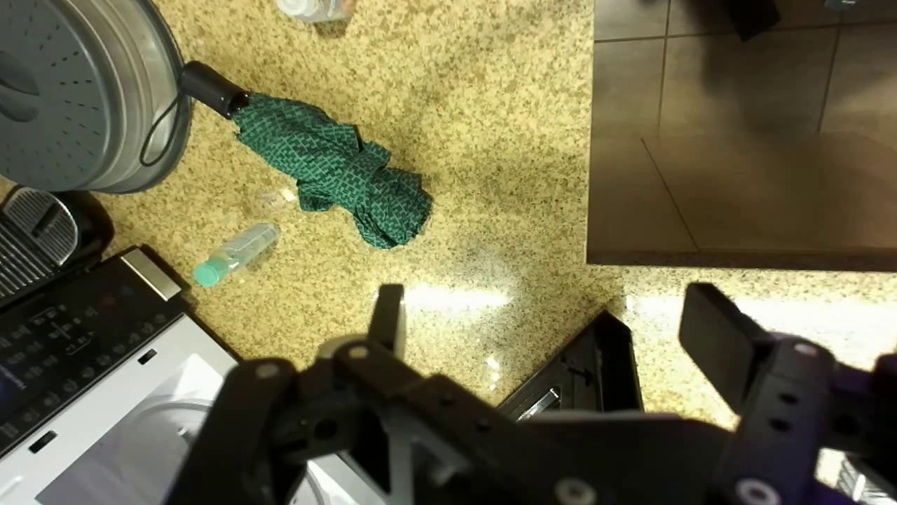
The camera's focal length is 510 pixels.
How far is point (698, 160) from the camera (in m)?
1.00
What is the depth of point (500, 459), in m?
0.08
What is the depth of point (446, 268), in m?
0.57
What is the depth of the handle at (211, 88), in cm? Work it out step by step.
True size ≈ 6.6 cm
Edge pixels: (182, 70), (242, 107)
Size in the image = sqrt((242 - 182)^2 + (107 - 70)^2) = 70 px
Distance from the camera = focal length * true size / size in the image = 510 * 6.6 / 70 = 48.1 cm
